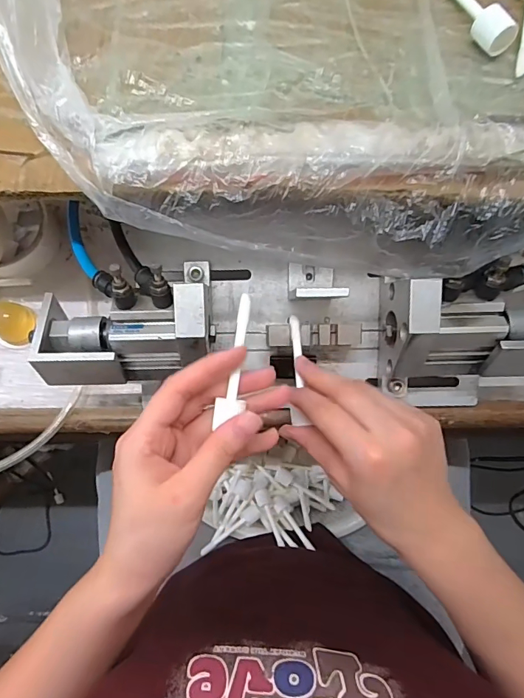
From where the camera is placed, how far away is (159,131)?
25.7cm

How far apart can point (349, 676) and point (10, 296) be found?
1.340 feet

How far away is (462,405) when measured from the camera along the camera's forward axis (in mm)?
377

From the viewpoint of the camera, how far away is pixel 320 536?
50.6 cm

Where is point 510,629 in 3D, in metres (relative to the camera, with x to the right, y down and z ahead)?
(0.150, 0.170, 0.264)

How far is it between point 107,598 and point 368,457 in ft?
0.536

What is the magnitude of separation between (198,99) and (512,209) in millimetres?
195

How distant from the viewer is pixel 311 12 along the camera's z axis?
0.982ft

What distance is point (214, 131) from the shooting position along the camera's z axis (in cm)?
26.1

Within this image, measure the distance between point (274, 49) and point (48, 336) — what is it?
0.798 ft

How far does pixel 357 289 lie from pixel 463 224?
0.111 metres

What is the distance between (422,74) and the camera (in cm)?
29.5

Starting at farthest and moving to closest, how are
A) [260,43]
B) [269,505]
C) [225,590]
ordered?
[269,505]
[225,590]
[260,43]

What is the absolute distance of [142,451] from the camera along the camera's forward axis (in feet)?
0.754

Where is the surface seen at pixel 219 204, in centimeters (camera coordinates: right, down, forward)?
(-2.5, -8.2, 25.5)

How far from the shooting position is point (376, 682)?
217mm

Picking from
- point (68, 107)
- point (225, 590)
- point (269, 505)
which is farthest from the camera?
point (269, 505)

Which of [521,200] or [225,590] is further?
[225,590]

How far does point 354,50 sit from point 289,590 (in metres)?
0.440

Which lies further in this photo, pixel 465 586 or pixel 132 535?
pixel 465 586

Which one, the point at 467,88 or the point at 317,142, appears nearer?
the point at 317,142

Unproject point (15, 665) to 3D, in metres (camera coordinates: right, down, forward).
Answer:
(-0.148, 0.190, 0.242)

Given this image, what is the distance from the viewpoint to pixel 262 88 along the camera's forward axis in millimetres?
281
